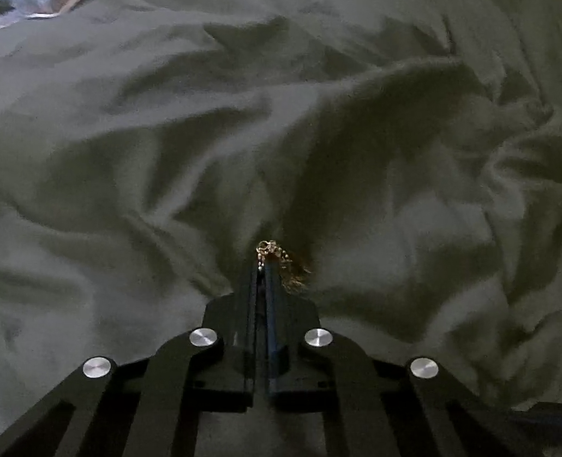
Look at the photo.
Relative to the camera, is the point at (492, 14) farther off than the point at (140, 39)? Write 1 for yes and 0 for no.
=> 1
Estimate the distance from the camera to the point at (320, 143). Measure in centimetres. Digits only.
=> 14.7
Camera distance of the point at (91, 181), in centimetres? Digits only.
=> 12.8
